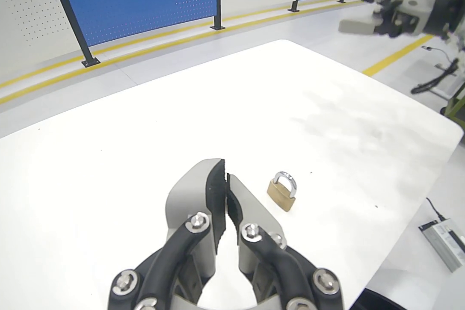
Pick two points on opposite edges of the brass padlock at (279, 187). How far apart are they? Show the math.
Real span ≈ 4.2 cm
Opposite edges: (271, 180), (295, 199)
Span in pixels = √((295 − 271)² + (199 − 180)²) = 31 px
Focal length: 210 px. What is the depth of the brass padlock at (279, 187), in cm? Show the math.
Depth = focal length × real span / span in pixels = 210 × 4.2 / 31 = 28.5 cm
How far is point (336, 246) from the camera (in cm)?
27.6
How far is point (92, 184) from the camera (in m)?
0.32
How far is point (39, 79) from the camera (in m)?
1.57
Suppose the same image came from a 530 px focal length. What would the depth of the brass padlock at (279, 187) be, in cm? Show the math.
Depth = focal length × real span / span in pixels = 530 × 4.2 / 31 = 71.8 cm
